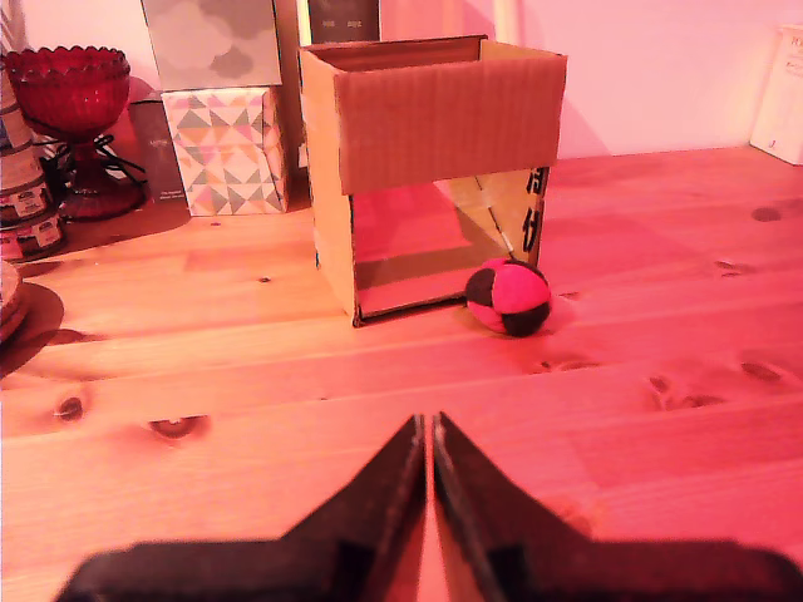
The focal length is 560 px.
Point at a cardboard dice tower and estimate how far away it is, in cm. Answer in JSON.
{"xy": [444, 122], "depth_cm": 35.5}
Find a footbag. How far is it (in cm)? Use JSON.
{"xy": [507, 296], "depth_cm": 38.3}
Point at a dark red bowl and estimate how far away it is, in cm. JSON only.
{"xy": [79, 90], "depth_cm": 50.8}
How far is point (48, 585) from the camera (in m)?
0.250
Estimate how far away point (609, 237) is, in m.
0.519
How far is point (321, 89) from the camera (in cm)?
36.1
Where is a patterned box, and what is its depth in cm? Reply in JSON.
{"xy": [230, 151], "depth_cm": 56.4}
